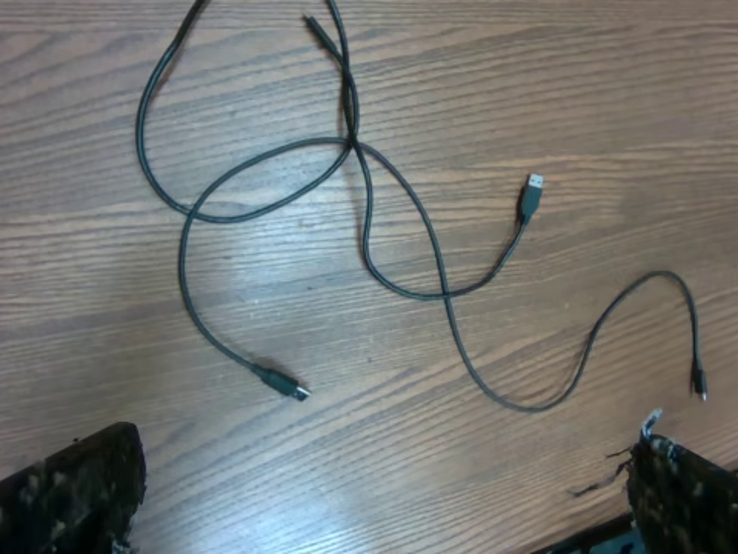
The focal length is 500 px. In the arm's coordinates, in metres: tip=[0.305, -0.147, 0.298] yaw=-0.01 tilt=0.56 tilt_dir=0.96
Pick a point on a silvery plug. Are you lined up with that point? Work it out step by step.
Silvery plug: at (531, 191)
Where the gripper would land: (257, 318)
Offset right in the picture ≈ 0.239 m
Offset up in the picture ≈ 0.111 m
Picture right, in the arm's axes = (cos(yaw), sin(yaw)) = (cos(-0.01), sin(-0.01)) = (1.000, -0.010)
Picture up, in the arm's axes = (-sin(yaw), cos(yaw)) = (0.010, 1.000)
Move = offset right × picture right + offset up × picture up = 0.239 × (1.000, -0.010) + 0.111 × (0.010, 1.000) = (0.240, 0.109) m
Target = tip + move = (0.305, -0.147) + (0.240, 0.109) = (0.545, -0.038) m
Distance to move = √(0.240² + 0.109²) = 0.264 m
Lined up (within 0.02 m)? 0.264 ≥ 0.02, so no
